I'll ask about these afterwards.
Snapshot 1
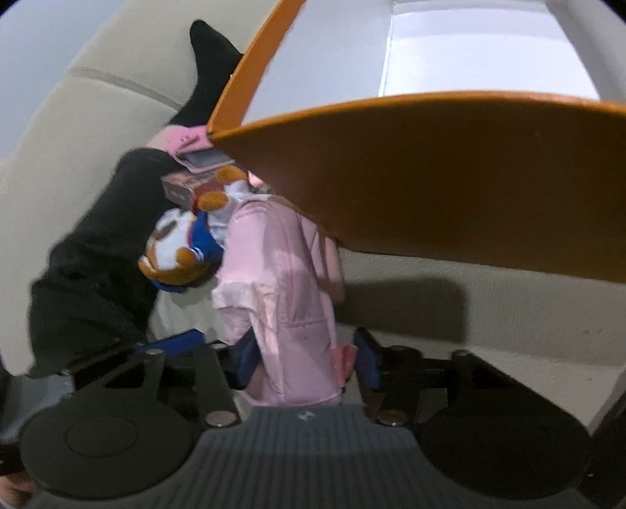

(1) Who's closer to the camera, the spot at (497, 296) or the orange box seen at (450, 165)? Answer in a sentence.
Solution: The nearer one is the orange box seen at (450, 165).
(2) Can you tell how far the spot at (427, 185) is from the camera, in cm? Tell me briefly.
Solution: 7.8 cm from the camera.
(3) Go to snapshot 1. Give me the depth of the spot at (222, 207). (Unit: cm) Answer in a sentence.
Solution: The depth is 17.4 cm.
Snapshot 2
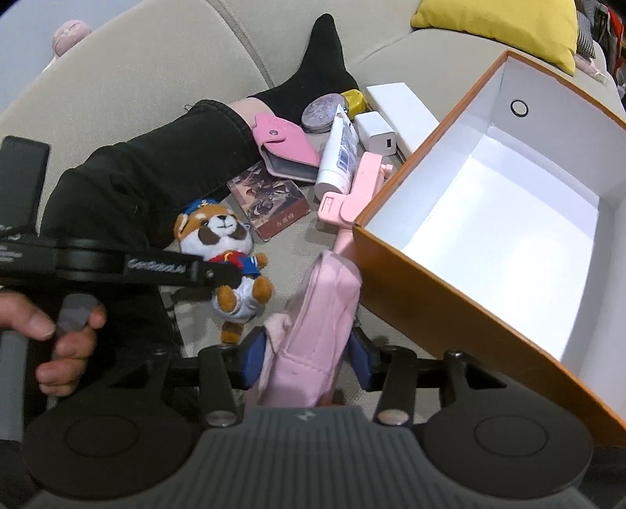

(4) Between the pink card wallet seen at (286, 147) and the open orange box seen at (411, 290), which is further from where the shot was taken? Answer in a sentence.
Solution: The pink card wallet is more distant.
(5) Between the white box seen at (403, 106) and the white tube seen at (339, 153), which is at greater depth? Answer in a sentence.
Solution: The white box is farther.
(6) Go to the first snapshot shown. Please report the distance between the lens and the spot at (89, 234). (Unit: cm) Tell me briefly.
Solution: About 22.9 cm from the camera.
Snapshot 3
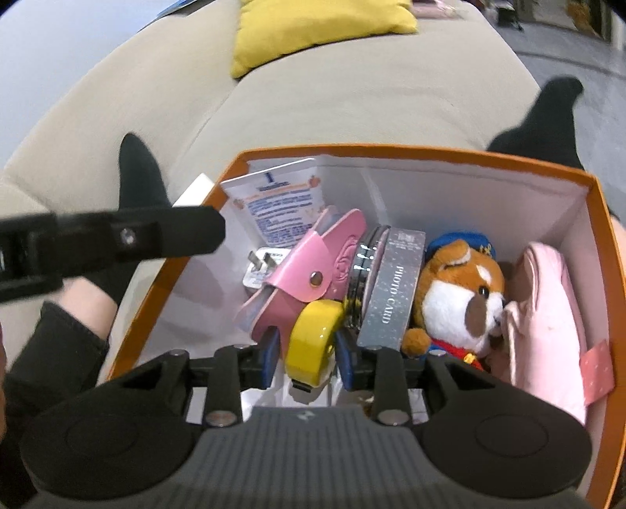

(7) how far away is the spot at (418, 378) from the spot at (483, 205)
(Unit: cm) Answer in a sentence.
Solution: My estimate is 11.4 cm.
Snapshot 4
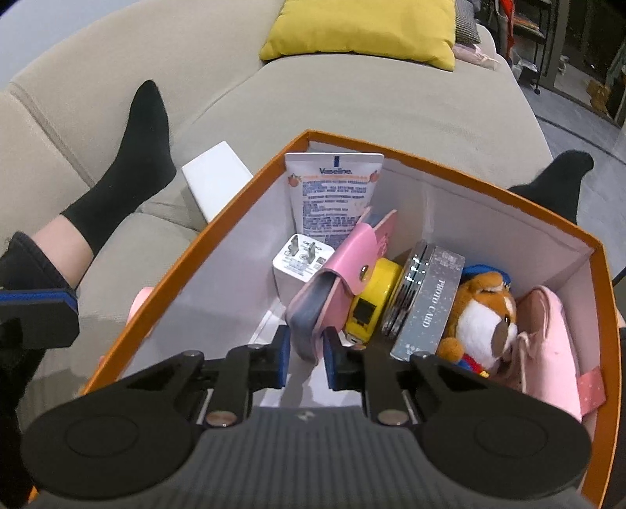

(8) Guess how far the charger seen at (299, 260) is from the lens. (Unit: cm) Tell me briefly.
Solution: 19.3 cm, roughly.
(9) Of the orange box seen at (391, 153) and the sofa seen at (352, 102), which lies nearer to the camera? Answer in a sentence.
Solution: The orange box is closer to the camera.
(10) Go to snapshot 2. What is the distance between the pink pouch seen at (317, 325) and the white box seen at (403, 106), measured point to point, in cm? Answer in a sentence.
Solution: It comes to 31.3 cm.
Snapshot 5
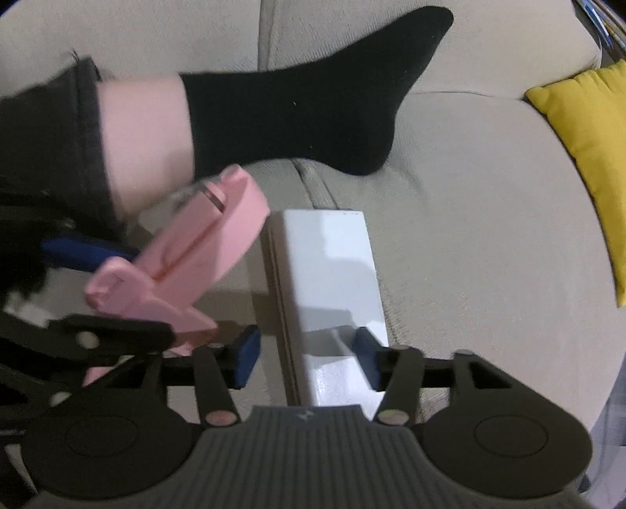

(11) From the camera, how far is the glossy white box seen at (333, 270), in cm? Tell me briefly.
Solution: About 15.7 cm.
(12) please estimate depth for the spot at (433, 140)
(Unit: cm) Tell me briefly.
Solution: About 25.9 cm.
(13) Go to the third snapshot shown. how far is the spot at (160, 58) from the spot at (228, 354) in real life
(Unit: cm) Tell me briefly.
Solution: 68.7 cm
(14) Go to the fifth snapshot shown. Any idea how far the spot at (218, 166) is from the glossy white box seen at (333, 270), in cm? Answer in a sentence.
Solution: It's about 10.9 cm.
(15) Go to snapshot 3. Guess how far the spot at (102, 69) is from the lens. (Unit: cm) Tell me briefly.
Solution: 38.8 cm or so.
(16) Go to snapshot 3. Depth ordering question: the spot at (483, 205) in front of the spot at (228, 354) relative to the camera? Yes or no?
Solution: No.
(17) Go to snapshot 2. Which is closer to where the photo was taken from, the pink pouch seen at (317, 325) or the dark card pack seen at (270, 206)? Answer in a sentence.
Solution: The pink pouch is in front.
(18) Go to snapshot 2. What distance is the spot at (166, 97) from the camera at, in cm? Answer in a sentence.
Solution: I'd say 32.1 cm.
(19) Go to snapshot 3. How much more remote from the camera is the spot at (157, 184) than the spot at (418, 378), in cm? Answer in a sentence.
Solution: My estimate is 33.4 cm.
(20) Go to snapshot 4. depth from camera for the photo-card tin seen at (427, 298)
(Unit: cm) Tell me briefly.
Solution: 16.3 cm or so.
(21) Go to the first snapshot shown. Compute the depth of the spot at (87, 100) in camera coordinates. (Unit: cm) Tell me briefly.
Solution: Around 29.3 cm.
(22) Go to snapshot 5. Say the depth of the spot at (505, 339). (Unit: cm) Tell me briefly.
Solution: Somewhere near 21.9 cm.
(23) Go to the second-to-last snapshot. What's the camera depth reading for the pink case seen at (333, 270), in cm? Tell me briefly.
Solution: Roughly 14.1 cm from the viewpoint.
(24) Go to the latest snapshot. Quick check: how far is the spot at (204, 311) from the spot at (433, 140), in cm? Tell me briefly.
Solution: Somewhere around 26.1 cm.
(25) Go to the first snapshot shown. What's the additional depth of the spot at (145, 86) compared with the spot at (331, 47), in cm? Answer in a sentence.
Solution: It's 22.1 cm farther away.
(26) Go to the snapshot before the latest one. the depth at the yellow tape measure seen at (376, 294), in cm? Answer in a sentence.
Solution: I'd say 18.0 cm.
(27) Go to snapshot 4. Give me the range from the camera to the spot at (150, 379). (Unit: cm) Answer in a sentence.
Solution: It's 6.5 cm away.
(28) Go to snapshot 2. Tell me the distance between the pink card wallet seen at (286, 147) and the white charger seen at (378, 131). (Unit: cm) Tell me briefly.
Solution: ~10.6 cm
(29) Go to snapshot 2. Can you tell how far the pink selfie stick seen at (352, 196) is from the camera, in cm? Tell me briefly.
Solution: Maybe 24.8 cm.
